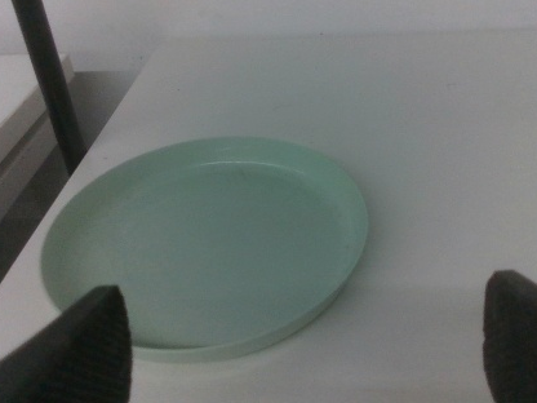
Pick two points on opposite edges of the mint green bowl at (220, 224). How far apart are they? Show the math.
Actual size ≈ 18.3 cm
Edges: (43, 249), (362, 249)
Size in the image = 362 − 43 = 319 px
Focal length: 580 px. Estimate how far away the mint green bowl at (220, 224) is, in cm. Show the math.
Depth = focal length × actual size ÷ size in the image = 580 × 18.3 ÷ 319 = 33.3 cm
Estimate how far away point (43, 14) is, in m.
0.397
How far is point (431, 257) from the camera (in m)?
0.332
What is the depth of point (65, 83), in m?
0.422
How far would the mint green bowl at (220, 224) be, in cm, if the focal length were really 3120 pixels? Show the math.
Depth = focal length × actual size ÷ size in the image = 3120 × 18.3 ÷ 319 = 179.0 cm
